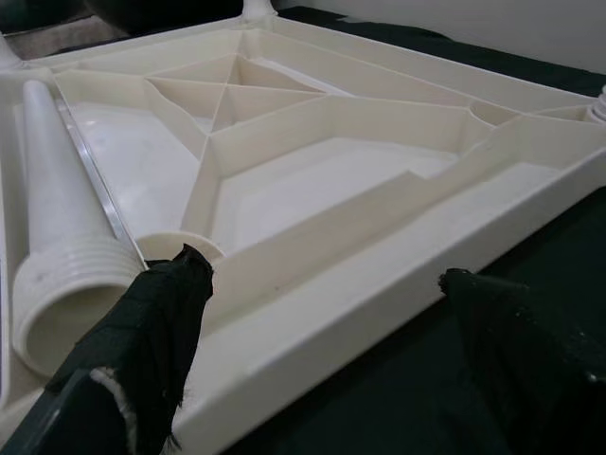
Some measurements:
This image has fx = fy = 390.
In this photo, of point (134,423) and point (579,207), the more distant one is point (579,207).
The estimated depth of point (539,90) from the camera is 24.3 cm.
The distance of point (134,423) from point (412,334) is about 11.0 cm.
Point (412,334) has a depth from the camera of 14.6 cm.
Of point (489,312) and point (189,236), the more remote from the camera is point (189,236).
